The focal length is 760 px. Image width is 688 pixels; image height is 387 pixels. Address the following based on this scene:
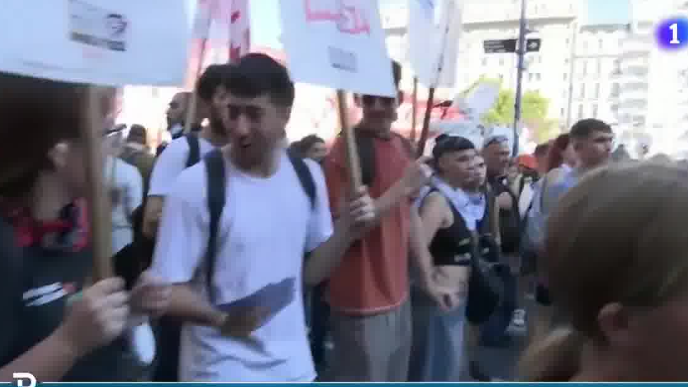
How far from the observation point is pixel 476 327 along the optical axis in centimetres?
271

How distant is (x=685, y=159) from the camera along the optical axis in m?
1.20

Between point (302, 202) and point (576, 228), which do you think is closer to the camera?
point (576, 228)

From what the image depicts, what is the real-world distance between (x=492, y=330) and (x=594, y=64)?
142cm

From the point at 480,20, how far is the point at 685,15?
1.47ft

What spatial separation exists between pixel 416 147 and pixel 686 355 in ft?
4.36

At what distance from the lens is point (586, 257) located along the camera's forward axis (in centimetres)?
86

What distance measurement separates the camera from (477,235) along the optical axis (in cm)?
261

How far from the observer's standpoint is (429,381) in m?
1.55

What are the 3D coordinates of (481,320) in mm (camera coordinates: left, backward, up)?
(-482, -2622, -443)

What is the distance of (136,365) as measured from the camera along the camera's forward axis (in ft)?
4.77

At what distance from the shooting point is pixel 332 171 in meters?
1.80

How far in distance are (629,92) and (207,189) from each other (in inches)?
34.2

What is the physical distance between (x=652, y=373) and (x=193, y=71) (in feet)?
3.71

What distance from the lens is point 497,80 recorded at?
67.7 inches

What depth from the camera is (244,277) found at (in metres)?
1.46

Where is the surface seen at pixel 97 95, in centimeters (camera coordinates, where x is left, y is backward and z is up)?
(39, -119, 15)

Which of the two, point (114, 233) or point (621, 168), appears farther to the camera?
point (114, 233)

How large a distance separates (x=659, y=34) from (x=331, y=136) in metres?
0.76

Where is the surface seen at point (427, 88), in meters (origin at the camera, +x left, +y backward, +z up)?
(-0.24, -2.17, 0.30)

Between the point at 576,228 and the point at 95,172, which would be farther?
the point at 95,172

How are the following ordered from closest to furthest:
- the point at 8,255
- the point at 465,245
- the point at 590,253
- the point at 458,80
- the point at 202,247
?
the point at 590,253 → the point at 8,255 → the point at 202,247 → the point at 458,80 → the point at 465,245

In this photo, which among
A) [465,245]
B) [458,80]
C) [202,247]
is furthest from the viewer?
[465,245]
